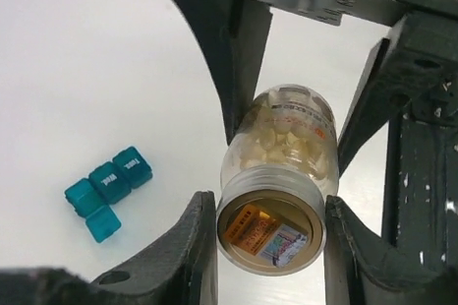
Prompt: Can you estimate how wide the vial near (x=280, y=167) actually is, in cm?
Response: It measures about 5.0 centimeters.

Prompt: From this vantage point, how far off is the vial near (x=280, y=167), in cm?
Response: Depth: 13.7 centimeters.

